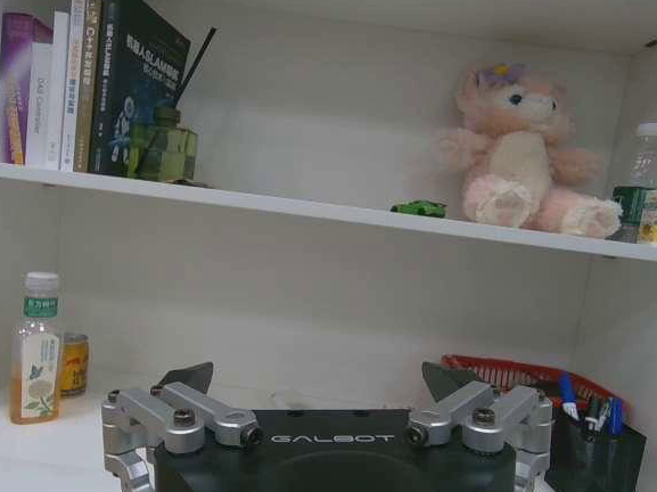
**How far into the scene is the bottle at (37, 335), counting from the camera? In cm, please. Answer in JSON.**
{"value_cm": 59.8}

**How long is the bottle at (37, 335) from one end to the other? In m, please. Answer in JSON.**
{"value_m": 0.209}

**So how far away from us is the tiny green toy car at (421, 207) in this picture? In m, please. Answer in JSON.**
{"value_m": 0.609}

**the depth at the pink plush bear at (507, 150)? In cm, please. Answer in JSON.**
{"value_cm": 67.6}

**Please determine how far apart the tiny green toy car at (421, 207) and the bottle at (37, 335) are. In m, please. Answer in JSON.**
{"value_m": 0.547}

